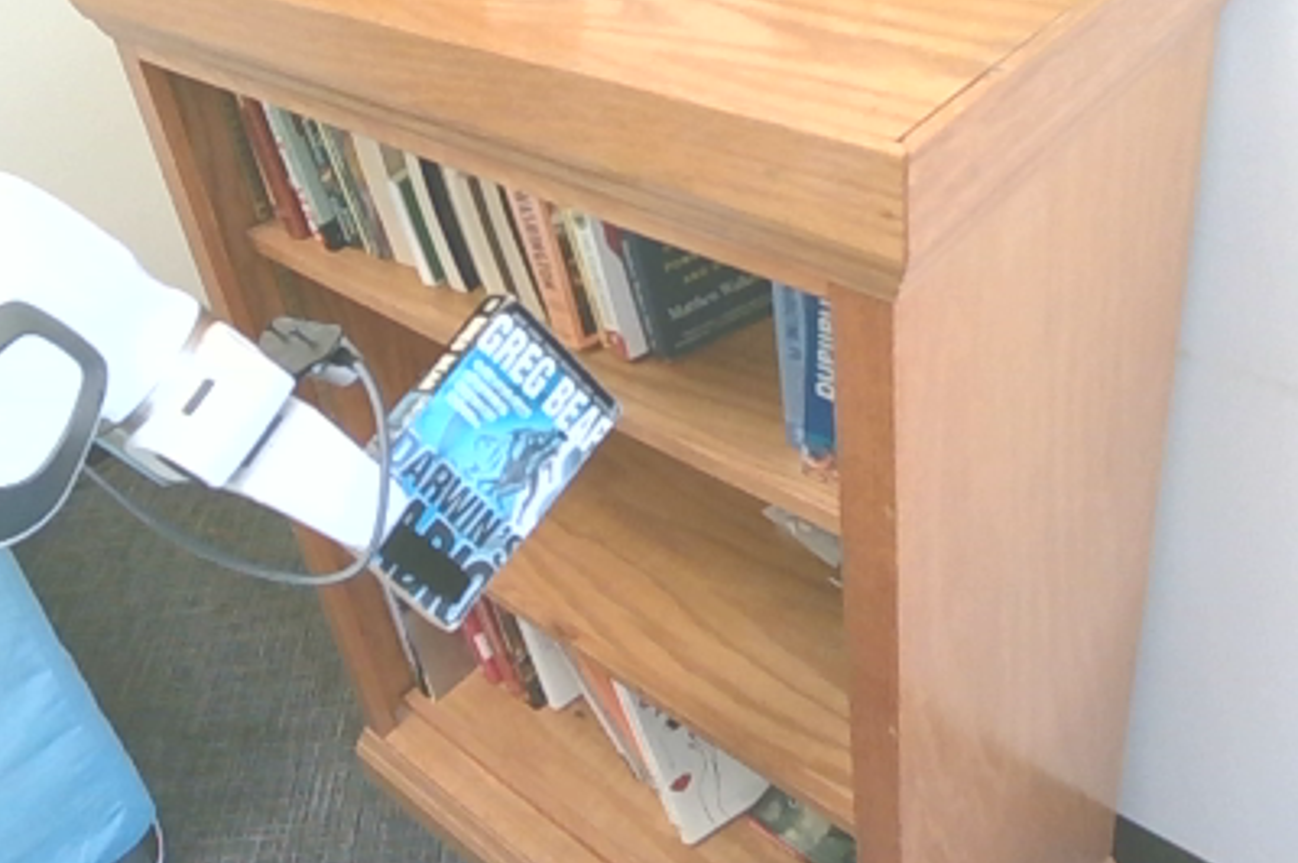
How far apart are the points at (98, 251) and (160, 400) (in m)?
0.08
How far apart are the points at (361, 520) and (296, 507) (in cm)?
3.3
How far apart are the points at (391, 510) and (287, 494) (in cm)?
5.2
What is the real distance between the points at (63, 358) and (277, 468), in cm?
10.9
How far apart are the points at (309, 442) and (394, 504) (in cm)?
5.3
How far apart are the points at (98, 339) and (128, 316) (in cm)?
1.9
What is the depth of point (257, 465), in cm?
61.0
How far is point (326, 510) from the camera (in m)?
0.61
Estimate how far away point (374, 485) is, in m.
0.62
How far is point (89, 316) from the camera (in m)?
0.60
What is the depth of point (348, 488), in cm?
61.9
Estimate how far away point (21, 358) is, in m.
0.56
